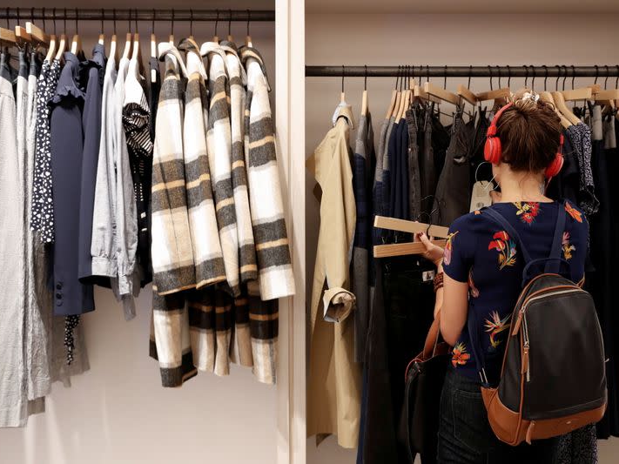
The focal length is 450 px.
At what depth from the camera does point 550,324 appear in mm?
982

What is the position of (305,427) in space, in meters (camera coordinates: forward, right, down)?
(1.42, -0.01, 0.61)

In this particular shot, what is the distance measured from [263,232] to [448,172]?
0.62 m

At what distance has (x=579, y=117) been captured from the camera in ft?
5.31

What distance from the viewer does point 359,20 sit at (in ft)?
6.07

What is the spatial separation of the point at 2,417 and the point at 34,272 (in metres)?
0.42

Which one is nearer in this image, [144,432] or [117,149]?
[117,149]

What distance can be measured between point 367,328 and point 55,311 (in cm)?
94

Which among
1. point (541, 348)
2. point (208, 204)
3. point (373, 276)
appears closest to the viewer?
point (541, 348)

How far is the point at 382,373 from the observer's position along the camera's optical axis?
1339 millimetres

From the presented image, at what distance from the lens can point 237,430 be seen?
6.08 feet

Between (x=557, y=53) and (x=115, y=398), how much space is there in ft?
7.54

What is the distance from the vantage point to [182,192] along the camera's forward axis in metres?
1.27

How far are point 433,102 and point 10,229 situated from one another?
1409 millimetres

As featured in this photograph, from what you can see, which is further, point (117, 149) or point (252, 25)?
point (252, 25)

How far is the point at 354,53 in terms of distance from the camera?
185 centimetres

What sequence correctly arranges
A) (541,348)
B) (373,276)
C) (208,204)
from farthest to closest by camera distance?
(373,276) → (208,204) → (541,348)

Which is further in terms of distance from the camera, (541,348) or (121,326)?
(121,326)

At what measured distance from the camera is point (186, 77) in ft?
4.51

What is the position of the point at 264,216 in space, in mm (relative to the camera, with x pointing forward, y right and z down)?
(1291, -130, -45)

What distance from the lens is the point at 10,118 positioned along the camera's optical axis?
1331 mm

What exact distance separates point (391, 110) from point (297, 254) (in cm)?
61

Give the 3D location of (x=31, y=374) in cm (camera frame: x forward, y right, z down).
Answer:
(132, -81, 42)
